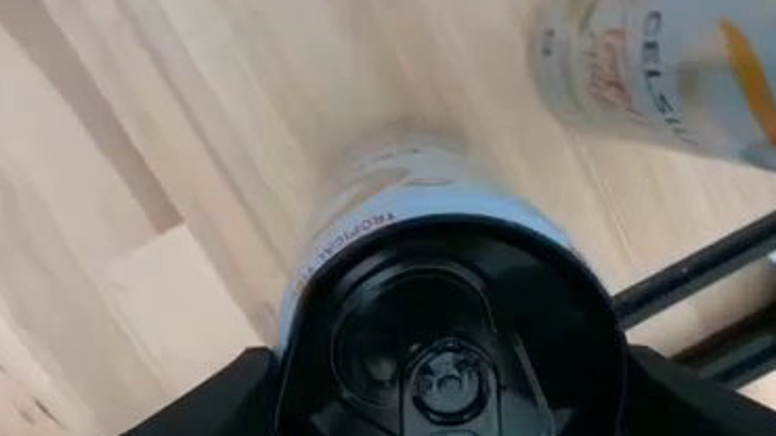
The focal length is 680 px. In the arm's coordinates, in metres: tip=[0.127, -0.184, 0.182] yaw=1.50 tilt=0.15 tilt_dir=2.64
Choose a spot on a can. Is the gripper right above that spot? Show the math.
Can: at (454, 340)
Spot straight below the gripper: (457, 370)
Error right in the picture ~ -0.001 m
Error up in the picture ~ 0.005 m
Picture right, in the arm's axes = (cos(yaw), sin(yaw)) = (cos(1.50), sin(1.50)) = (0.071, 0.997)
Picture up, in the arm's axes = (-sin(yaw), cos(yaw)) = (-0.997, 0.071)
Move = error right * picture right + error up * picture up = -0.001 * (0.071, 0.997) + 0.005 * (-0.997, 0.071) = (-0.005, -0.001) m
New position = tip + move = (0.127, -0.184) + (-0.005, -0.001) = (0.122, -0.185) m
Length of the move = sqrt((-0.005)**2 + (-0.001)**2) = 0.005 m
Lined up (within 0.02 m)? 0.005 < 0.02, so yes
